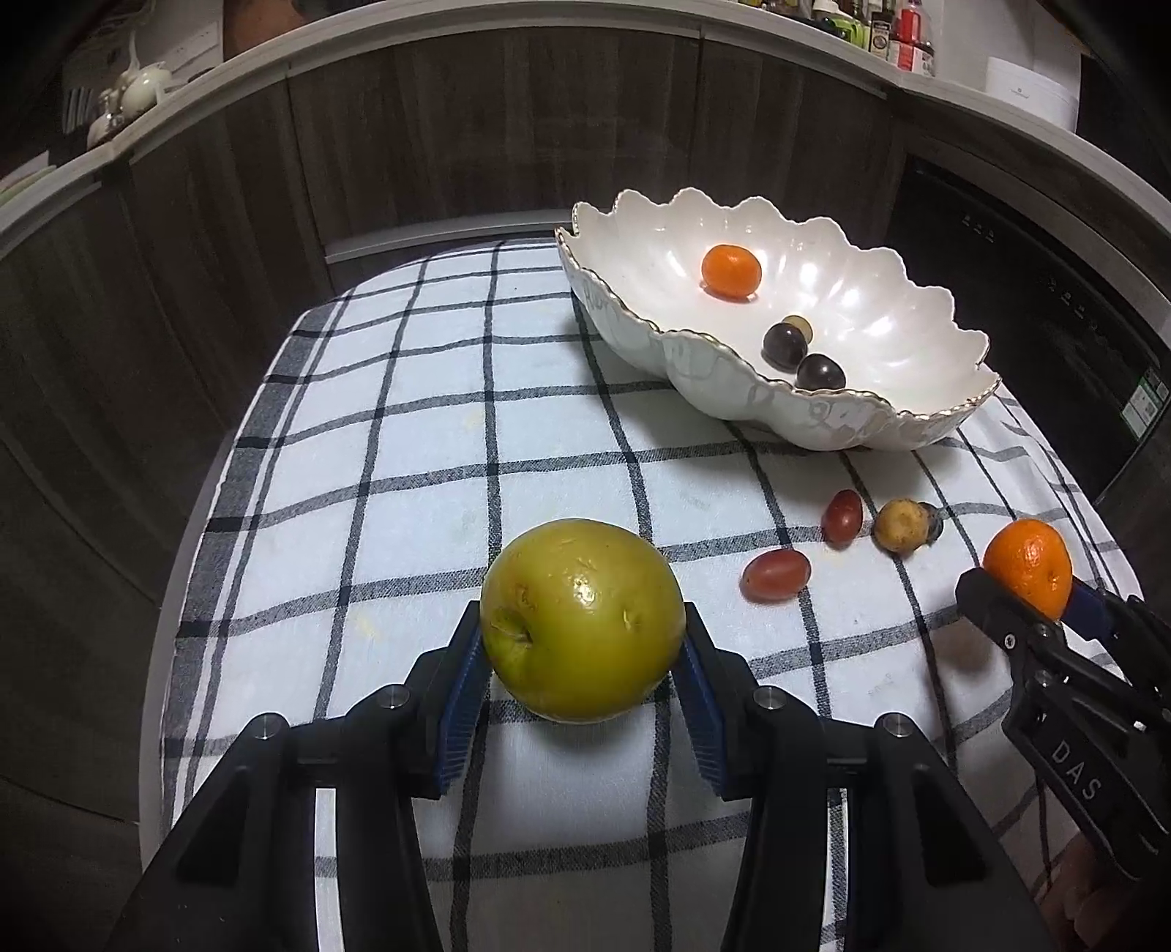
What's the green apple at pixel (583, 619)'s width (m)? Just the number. 0.043
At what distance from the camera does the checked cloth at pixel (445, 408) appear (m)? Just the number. 0.224
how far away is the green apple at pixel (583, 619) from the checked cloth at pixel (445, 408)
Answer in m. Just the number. 0.173
